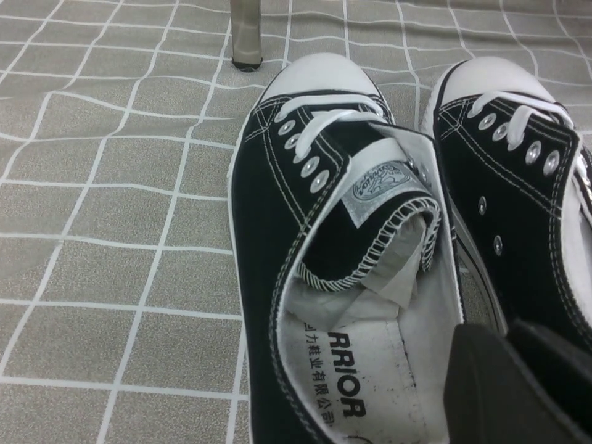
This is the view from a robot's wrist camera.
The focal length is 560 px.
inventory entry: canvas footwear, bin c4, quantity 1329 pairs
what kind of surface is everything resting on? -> a grey fabric with white grid lines
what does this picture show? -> a pair of black canvas sneakers with white toe caps and laces sits on a grey cloth with a white grid pattern, with part of a dark gripper at the lower right.
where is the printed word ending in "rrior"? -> on the insole inside the left shoe
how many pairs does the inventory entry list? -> the entry lists 1329 pairs.
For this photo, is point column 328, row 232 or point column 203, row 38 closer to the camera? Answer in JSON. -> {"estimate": "point column 328, row 232"}
